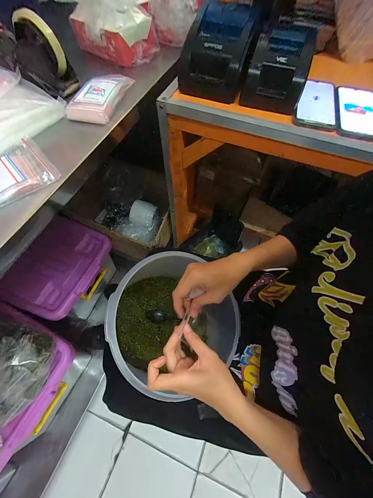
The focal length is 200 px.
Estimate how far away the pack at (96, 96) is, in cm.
40.2
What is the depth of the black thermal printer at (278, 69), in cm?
40.2
